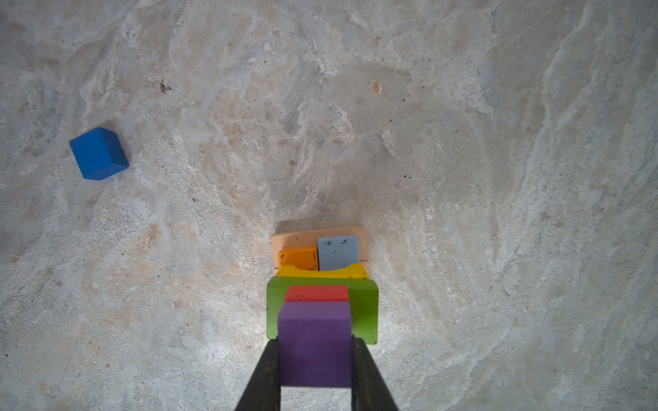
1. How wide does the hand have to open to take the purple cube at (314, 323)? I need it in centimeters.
2.8
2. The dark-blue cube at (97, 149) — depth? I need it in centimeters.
18.5
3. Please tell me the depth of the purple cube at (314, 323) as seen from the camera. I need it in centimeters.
9.1
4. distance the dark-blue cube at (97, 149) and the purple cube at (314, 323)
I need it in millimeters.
218
